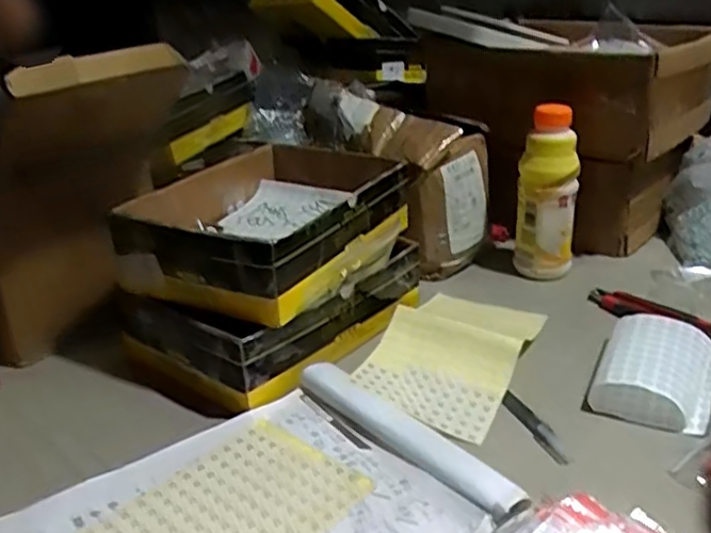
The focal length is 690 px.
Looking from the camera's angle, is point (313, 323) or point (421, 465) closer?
point (421, 465)

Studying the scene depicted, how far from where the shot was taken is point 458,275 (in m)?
0.816

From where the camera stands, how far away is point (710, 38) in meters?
0.805

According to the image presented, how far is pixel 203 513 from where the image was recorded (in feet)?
1.555

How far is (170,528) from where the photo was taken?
1.523 ft

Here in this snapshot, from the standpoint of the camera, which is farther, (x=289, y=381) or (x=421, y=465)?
(x=289, y=381)

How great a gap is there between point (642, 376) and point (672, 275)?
0.255 metres

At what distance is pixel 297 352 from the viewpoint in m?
0.601

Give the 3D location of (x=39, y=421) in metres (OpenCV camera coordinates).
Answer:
(-0.259, 0.128, 0.586)

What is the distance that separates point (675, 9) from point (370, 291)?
60.9 cm

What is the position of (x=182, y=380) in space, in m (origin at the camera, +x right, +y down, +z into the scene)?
(-0.151, 0.099, 0.614)

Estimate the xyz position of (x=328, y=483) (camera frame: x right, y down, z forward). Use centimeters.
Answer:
(-1.9, 15.5, 49.7)

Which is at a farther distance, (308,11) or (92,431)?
(308,11)

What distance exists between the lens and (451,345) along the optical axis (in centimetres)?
62.2

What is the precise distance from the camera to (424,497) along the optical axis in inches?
18.70

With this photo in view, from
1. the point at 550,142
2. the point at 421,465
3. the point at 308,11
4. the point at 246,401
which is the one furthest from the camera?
the point at 308,11

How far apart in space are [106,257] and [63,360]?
105 millimetres

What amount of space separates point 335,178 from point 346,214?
0.176 meters

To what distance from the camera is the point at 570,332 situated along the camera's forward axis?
2.298 ft

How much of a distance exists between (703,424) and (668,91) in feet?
1.275

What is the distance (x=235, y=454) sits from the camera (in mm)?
528

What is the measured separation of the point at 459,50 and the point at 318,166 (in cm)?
26.5

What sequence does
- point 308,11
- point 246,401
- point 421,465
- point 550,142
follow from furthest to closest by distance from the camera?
point 308,11 → point 550,142 → point 246,401 → point 421,465
